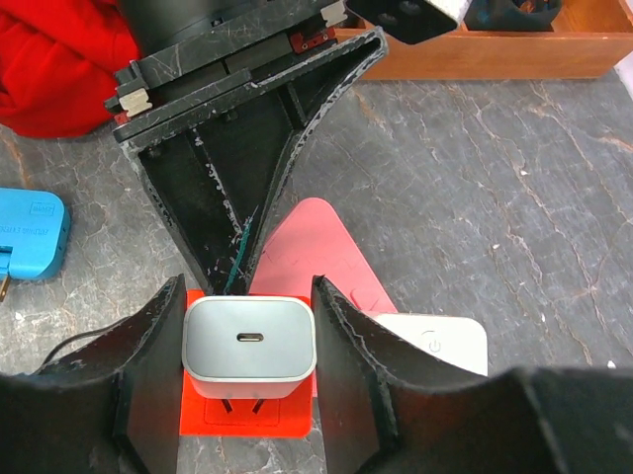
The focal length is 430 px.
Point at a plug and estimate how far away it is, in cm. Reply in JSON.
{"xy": [4, 246], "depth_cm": 25.8}
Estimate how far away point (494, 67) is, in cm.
37.4
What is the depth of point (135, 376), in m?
0.074
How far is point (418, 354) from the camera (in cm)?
8.3
